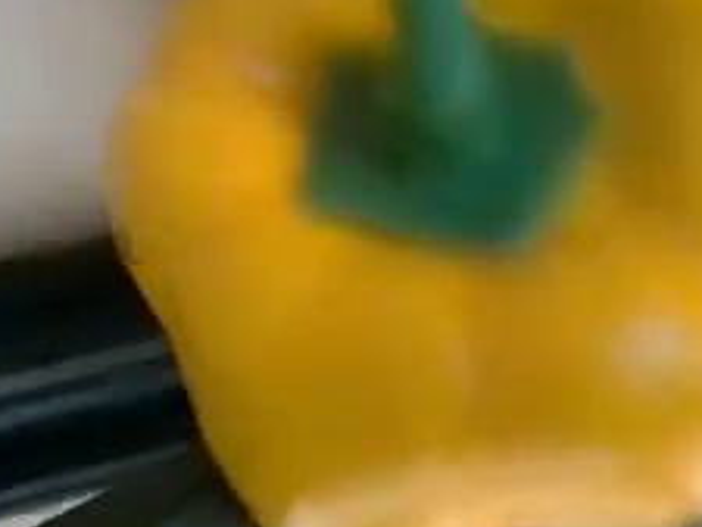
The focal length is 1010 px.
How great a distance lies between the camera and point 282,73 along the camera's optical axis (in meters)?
0.097

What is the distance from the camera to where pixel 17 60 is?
136 mm

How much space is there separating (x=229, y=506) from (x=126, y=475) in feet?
0.429

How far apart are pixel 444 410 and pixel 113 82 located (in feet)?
0.250

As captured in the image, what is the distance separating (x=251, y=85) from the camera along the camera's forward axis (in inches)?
3.82

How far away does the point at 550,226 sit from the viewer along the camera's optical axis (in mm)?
88

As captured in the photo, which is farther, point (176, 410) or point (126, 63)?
point (176, 410)

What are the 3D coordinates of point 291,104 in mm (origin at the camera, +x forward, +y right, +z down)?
(96, -5, -14)

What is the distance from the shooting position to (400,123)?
9.3 cm

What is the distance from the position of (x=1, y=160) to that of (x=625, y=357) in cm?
10.2

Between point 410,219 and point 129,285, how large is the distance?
0.318 feet

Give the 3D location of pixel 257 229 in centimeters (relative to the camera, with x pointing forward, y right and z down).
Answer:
(9.4, -0.8, -0.3)

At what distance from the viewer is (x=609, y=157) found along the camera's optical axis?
8.8 centimetres

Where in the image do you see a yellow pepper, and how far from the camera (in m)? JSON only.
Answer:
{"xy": [503, 188], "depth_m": 0.090}

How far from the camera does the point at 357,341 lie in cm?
9.0

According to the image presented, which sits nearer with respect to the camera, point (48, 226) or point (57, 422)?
point (48, 226)

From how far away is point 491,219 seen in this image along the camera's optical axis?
0.295ft
